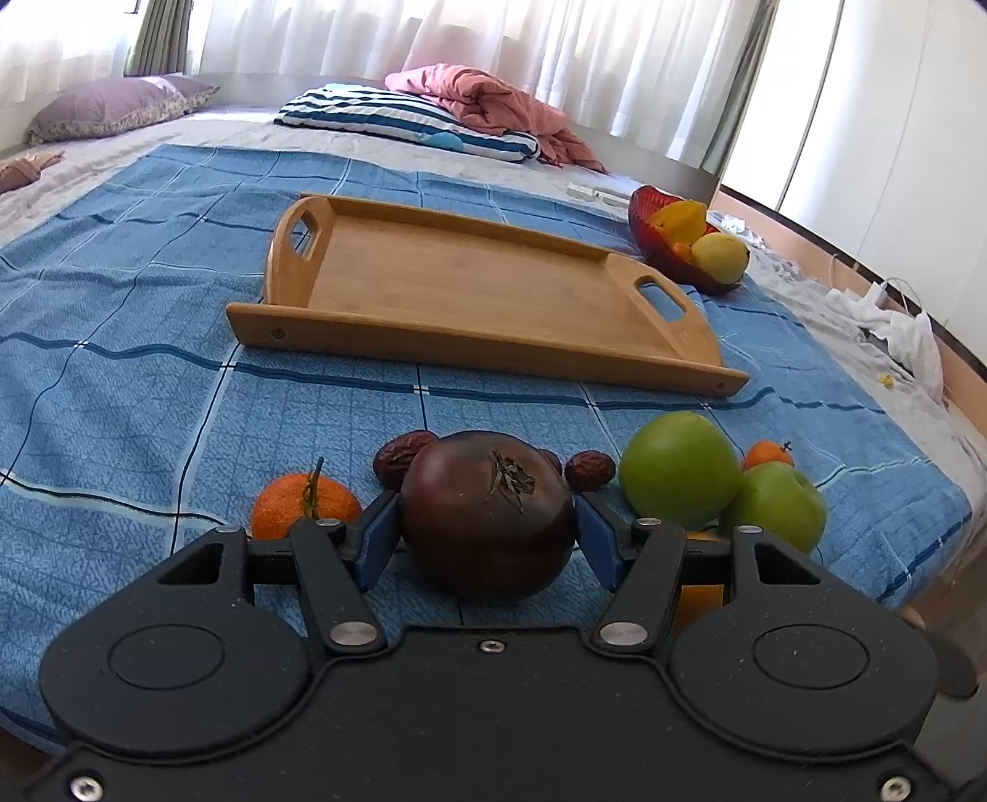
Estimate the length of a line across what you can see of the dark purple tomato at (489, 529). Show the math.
True span ≈ 5.5 cm
Endpoints: (484, 431), (493, 601)
Span in the image = sqrt((493 - 484)^2 + (601 - 431)^2) = 170 px
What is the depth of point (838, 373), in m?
0.494
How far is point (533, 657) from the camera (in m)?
0.056
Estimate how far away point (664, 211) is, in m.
0.630
